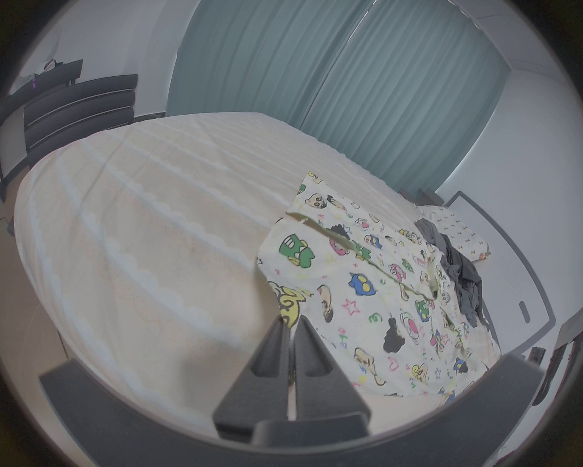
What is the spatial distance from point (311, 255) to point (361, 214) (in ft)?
0.89

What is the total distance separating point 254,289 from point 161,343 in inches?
3.80

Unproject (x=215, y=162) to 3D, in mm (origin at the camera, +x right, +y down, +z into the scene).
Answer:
(-154, -143, 286)

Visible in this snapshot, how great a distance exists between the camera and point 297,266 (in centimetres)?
18.5

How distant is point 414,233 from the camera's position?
1.397ft

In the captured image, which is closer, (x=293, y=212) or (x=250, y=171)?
(x=293, y=212)

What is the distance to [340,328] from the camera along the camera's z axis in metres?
0.15

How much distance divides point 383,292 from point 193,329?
26.0 centimetres

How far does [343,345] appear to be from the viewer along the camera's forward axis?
133mm

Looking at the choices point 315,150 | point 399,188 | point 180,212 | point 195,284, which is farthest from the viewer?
point 399,188

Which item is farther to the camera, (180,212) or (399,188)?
(399,188)

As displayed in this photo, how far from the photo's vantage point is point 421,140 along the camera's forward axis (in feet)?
3.71

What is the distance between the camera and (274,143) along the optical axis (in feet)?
1.82

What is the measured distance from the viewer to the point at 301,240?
21.3 cm

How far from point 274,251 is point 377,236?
12.04 inches

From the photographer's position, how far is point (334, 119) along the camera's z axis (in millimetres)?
1217

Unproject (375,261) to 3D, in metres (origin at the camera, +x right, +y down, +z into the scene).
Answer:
(0.161, 0.054, 0.272)

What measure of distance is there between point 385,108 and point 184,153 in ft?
5.41

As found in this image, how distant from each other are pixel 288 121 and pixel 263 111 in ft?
0.85

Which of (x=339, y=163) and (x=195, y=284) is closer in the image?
(x=195, y=284)

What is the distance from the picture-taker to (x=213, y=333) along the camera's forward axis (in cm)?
10.7

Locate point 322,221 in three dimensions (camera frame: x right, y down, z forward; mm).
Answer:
(56, -21, 271)

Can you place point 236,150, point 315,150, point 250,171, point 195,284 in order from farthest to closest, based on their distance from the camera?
1. point 315,150
2. point 236,150
3. point 250,171
4. point 195,284
